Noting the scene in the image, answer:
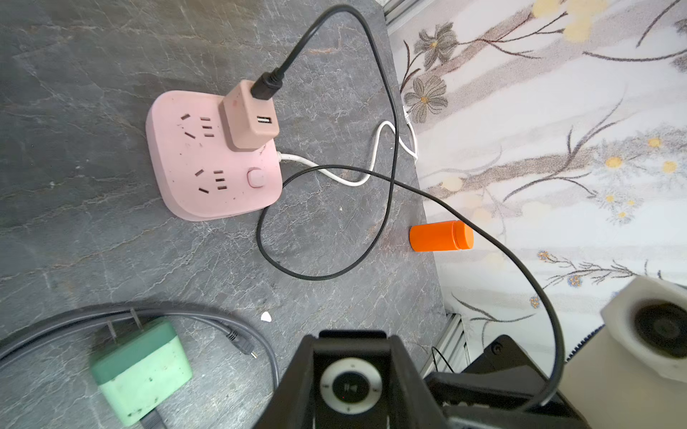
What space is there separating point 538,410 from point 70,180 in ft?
0.98

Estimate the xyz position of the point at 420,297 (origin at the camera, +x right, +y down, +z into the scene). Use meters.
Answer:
(0.151, 0.170, 0.507)

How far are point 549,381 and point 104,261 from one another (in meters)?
0.28

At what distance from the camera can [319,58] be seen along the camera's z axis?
36.2cm

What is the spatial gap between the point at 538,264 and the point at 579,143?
243 mm

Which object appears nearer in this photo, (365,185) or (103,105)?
(103,105)

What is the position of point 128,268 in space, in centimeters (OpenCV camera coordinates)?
(-16.0, 3.8, 17.4)

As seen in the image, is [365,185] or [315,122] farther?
[365,185]

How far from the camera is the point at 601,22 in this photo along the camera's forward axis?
1.344ft

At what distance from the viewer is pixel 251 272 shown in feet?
0.79

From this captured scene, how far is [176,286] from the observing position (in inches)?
7.62

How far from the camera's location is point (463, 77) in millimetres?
553

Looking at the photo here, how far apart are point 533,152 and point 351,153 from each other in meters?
0.39

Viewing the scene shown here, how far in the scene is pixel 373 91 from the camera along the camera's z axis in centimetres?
47.1

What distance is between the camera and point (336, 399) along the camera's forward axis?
0.08 meters

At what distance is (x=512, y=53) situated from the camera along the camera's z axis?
19.34 inches

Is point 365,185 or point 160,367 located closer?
point 160,367

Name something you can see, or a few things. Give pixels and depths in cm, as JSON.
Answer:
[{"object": "power strip", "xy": [208, 174], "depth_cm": 19.4}]
